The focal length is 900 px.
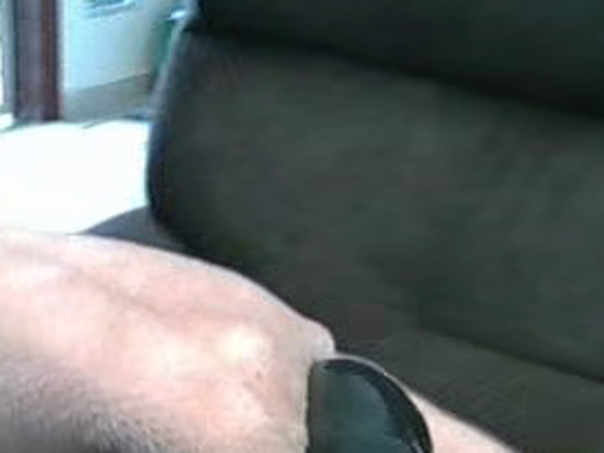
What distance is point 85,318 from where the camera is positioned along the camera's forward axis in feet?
0.24

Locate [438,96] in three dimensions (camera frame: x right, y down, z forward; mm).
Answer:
(108, -104, 774)

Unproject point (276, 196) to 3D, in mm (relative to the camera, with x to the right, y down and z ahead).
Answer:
(-24, -25, 780)

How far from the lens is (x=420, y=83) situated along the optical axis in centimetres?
78.1

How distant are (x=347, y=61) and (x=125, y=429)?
75.1 cm

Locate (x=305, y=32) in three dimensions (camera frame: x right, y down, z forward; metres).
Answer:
(0.000, -0.166, 0.804)

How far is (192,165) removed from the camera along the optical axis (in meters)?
0.81

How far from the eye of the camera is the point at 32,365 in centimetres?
6.8

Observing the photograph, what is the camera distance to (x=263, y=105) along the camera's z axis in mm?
801

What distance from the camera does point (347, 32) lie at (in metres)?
0.79

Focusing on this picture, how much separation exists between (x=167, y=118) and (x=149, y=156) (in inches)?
1.65

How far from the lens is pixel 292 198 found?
77.6 cm

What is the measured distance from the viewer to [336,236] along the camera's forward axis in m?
0.76

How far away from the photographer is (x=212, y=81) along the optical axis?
82.4cm
